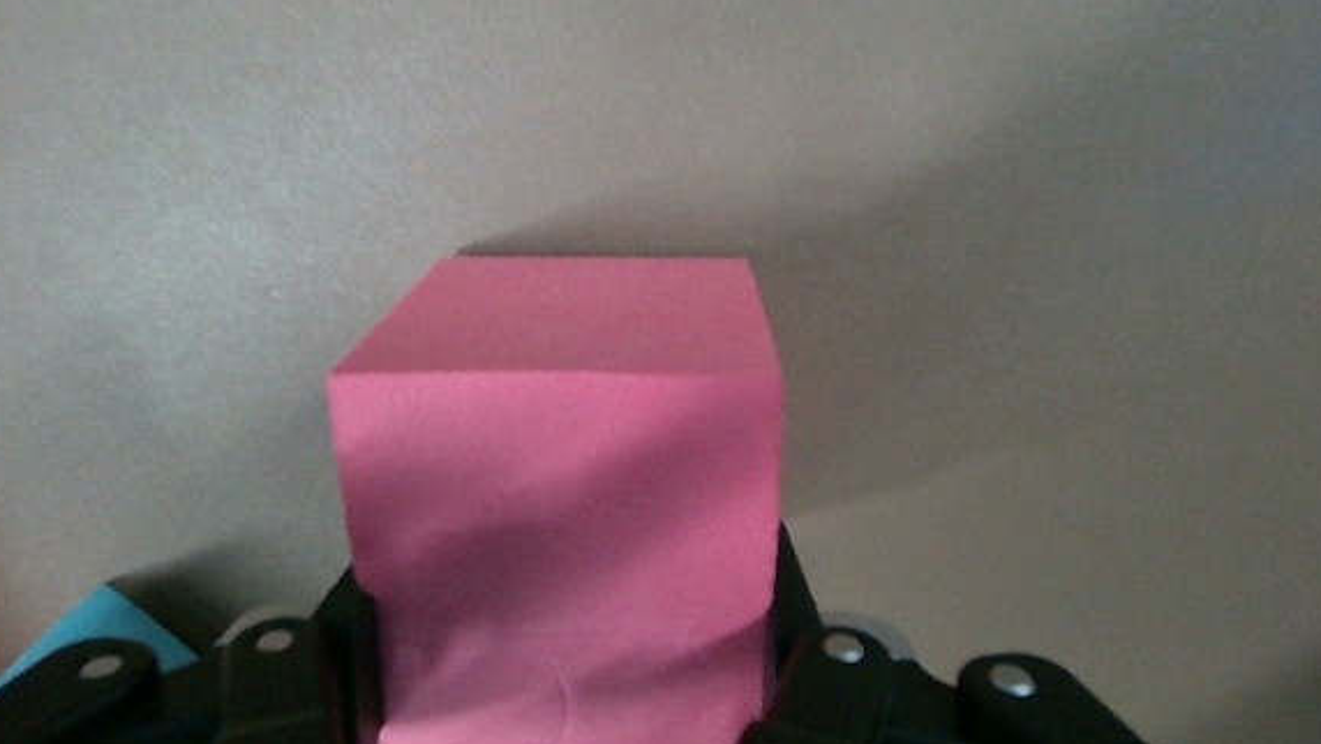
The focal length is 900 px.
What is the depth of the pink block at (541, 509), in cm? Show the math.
True size ≈ 5.9 cm
Edges: (345, 509), (779, 509)
Size in pixels = 779 − 345 = 434 px
Depth = focal length × true size / size in pixels = 900 × 5.9 / 434 = 12.2 cm
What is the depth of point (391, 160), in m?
0.17
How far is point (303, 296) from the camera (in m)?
0.18
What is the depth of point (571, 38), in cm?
16.6
